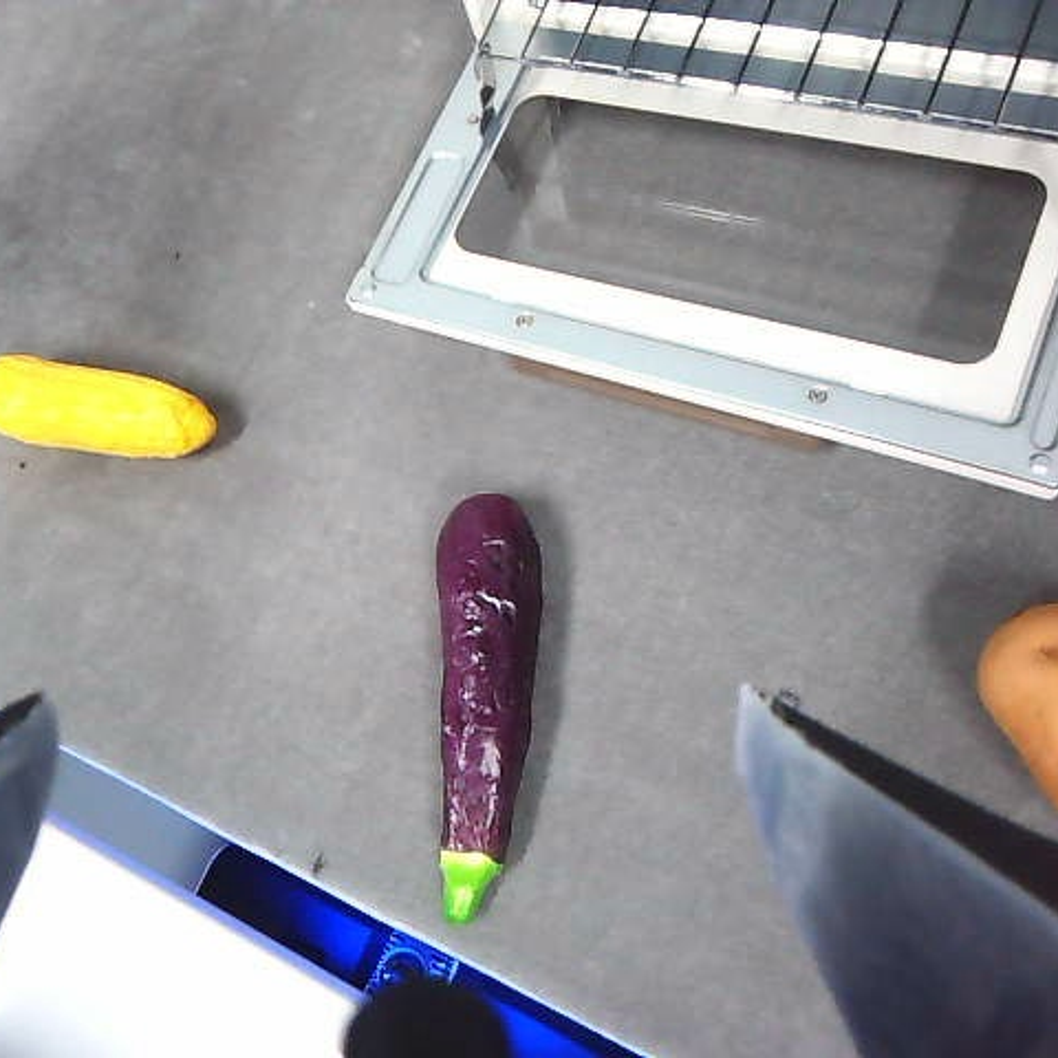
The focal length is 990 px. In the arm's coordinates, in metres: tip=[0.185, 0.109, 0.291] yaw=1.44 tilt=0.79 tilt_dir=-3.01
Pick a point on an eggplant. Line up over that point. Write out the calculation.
Eggplant: pixel (483, 686)
Going straight down, the gripper lands at: (588, 862)
Error right in the image ≈ -0.033 m
Error up in the image ≈ 0.062 m
Image right, in the arm's axes = (cos(yaw), sin(yaw)) = (cos(1.44), sin(1.44)) = (0.130, 0.991)
Image up, in the arm's axes = (-sin(yaw), cos(yaw)) = (-0.991, 0.130)
Move = error right × image right + error up × image up = -0.033 × (0.130, 0.991) + 0.062 × (-0.991, 0.130) = (-0.066, -0.025) m
Goal = tip + move = (0.185, 0.109) + (-0.066, -0.025) = (0.119, 0.084) m
Length of the move = √((-0.066)² + (-0.025)²) = 0.071 m
Lined up before the move (within 0.02 m)? 0.071 ≥ 0.02, so no
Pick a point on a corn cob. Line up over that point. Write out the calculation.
Corn cob: pixel (93, 408)
Going straight down, the gripper lands at: (588, 862)
Error right in the image ≈ -0.221 m
Error up in the image ≈ 0.206 m
Image right, in the arm's axes = (cos(yaw), sin(yaw)) = (cos(1.44), sin(1.44)) = (0.130, 0.991)
Image up, in the arm's axes = (-sin(yaw), cos(yaw)) = (-0.991, 0.130)
Move = error right × image right + error up × image up = -0.221 × (0.130, 0.991) + 0.206 × (-0.991, 0.130) = (-0.233, -0.192) m
Goal = tip + move = (0.185, 0.109) + (-0.233, -0.192) = (-0.048, -0.083) m
Length of the move = √((-0.233)² + (-0.192)²) = 0.302 m
Lined up before the move (within 0.02 m)? 0.302 ≥ 0.02, so no
